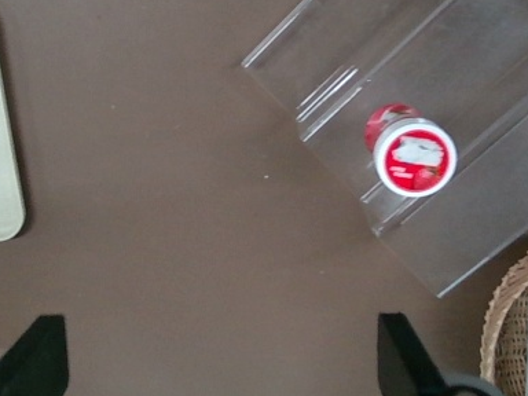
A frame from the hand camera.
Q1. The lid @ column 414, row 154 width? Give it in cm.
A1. 5.5 centimetres.

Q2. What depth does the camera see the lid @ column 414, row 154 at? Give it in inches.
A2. 14.3 inches.

